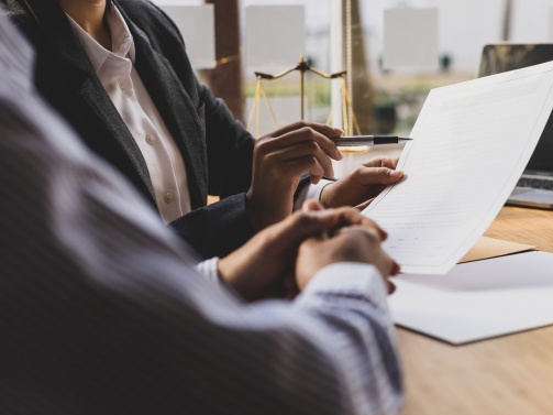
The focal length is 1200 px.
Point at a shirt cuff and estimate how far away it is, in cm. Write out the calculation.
Position in the image: (351, 286)
Opposite edges: (312, 277), (386, 294)
Apparent size = √((386 - 312)² + (294 - 277)²) = 76 px
Actual size ≈ 6.7 cm
Distance = focal length · actual size / apparent size = 1200 · 6.7 / 76 = 105.8 cm
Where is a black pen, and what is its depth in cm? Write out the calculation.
Position in the image: (368, 140)
Opposite edges: (334, 141), (411, 139)
Apparent size = √((411 - 334)² + (141 - 139)²) = 77 px
Actual size ≈ 10.2 cm
Distance = focal length · actual size / apparent size = 1200 · 10.2 / 77 = 159.0 cm
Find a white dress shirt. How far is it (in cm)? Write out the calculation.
Position in the image: (139, 113)
Opposite edges: (106, 12), (183, 213)
Apparent size = √((183 - 106)² + (213 - 12)²) = 215 px
Actual size ≈ 31.0 cm
Distance = focal length · actual size / apparent size = 1200 · 31.0 / 215 = 173.0 cm
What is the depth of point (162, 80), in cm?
177.3
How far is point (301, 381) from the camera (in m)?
0.975
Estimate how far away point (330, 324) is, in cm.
102.6
